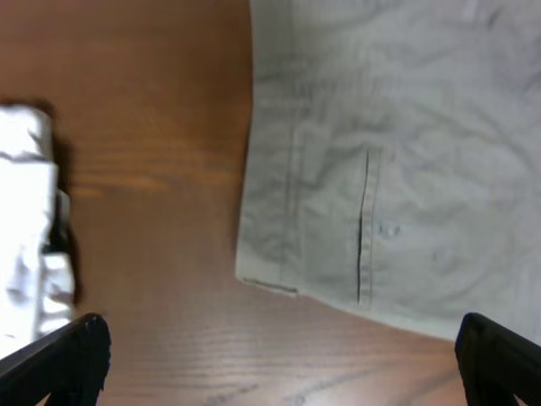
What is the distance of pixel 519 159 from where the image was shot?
0.340 meters

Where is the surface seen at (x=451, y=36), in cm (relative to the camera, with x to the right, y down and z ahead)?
(17.4, -16.0, 34.6)

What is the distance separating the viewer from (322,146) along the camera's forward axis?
13.26 inches

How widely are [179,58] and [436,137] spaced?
9.87 inches

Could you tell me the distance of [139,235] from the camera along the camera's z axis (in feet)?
1.076

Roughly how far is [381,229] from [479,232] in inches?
3.66

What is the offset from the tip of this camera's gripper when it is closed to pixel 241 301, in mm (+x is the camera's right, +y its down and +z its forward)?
(-26, 54, 231)

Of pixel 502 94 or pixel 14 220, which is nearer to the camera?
pixel 14 220

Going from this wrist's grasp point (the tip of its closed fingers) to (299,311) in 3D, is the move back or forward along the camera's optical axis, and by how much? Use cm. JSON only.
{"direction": "forward", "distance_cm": 23.2}

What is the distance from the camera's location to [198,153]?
33.4 cm

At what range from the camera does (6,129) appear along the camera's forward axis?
299 millimetres

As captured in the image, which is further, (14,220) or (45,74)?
(45,74)

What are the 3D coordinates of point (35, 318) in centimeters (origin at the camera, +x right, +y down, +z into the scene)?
(-17.8, 8.8, 27.8)

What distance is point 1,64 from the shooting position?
0.335 metres

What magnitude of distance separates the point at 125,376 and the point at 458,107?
0.390 meters

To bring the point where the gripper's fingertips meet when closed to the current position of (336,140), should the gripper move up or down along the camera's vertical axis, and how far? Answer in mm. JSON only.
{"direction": "up", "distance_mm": 92}

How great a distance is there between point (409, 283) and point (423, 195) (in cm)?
8.2

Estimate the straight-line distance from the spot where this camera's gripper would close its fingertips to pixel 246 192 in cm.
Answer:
24.2

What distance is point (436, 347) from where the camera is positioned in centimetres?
32.8

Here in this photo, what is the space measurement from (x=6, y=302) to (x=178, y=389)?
0.154 m

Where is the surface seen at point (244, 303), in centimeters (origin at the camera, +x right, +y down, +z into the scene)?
(-2.4, 9.0, 32.6)

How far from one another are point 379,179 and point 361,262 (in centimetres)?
7.7

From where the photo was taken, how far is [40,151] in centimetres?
30.2

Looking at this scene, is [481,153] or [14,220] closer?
[14,220]

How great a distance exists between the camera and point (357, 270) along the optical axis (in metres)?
0.330
